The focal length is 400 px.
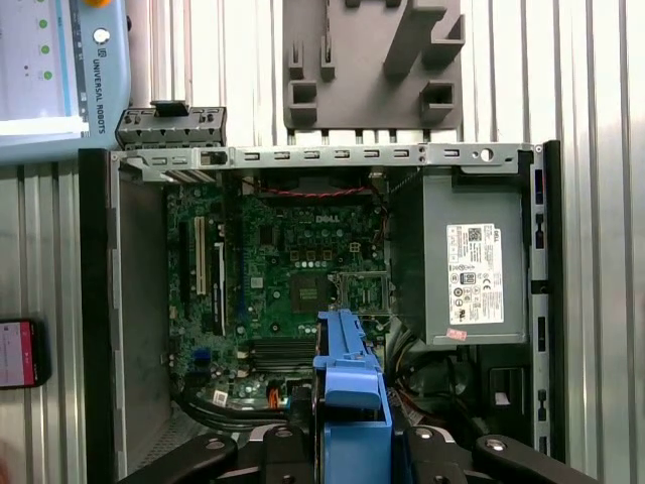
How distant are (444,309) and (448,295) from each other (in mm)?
11

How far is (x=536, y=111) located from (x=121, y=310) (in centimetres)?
48.5

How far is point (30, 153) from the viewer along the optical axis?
0.430m

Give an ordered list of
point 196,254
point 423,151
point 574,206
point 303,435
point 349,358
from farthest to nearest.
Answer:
point 574,206 → point 196,254 → point 423,151 → point 349,358 → point 303,435

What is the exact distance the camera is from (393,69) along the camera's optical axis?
1.462 feet

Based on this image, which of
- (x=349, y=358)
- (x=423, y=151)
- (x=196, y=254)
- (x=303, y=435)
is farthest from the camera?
(x=196, y=254)

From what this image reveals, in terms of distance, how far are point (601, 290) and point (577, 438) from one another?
17.7cm

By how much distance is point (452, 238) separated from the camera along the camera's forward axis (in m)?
0.310

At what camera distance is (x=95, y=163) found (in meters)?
0.291

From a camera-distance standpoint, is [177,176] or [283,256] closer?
[177,176]

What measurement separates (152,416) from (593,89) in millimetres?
615

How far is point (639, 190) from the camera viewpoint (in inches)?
18.42

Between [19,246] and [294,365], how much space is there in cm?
35.1

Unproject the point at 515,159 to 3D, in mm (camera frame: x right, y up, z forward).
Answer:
(144, 65, 296)

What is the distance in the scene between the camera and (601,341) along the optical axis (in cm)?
46.8

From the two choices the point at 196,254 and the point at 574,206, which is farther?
the point at 574,206

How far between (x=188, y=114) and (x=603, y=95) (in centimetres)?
47.1

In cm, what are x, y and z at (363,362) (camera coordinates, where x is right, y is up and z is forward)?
(1.5, -4.3, 14.9)

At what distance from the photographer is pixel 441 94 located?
1.429ft

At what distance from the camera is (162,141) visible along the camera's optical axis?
1.107 ft

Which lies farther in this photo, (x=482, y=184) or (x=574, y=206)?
(x=574, y=206)

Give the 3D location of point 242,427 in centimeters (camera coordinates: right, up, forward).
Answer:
(-7.7, -17.2, 37.9)

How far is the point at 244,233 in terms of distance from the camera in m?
0.449
